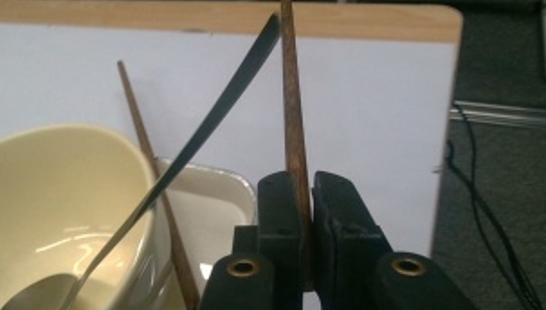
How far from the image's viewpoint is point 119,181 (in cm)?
17.4

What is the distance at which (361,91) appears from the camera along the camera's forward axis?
10.75 inches

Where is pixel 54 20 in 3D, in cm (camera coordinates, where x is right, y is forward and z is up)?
(-26.6, 48.3, 16.4)

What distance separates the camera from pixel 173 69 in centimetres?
32.8

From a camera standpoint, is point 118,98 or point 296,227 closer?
point 296,227

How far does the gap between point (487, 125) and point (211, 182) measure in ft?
3.78

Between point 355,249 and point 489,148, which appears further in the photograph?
point 489,148

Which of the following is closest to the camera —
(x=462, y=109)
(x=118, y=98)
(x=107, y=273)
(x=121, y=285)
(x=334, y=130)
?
(x=121, y=285)

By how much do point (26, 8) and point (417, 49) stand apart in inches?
19.84

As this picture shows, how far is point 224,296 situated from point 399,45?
11.17 inches

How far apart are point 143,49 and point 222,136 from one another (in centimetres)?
15.2

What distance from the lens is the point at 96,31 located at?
399mm

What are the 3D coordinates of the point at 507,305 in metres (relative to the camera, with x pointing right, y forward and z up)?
(0.489, 0.800, -0.314)

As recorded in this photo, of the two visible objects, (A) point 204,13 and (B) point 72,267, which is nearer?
(B) point 72,267

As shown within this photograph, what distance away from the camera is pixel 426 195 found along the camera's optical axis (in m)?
0.20

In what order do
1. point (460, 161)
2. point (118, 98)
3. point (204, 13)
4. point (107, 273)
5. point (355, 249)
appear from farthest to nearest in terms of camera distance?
point (460, 161) > point (204, 13) > point (118, 98) > point (107, 273) > point (355, 249)

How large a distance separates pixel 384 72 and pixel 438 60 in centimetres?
3.9

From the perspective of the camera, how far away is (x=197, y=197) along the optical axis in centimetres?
22.4

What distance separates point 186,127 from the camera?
274 mm

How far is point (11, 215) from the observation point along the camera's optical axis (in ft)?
0.60

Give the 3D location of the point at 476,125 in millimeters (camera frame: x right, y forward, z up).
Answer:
(598, 1162, 86)

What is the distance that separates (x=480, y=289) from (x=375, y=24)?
2.343 ft

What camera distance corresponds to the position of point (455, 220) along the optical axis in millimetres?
961
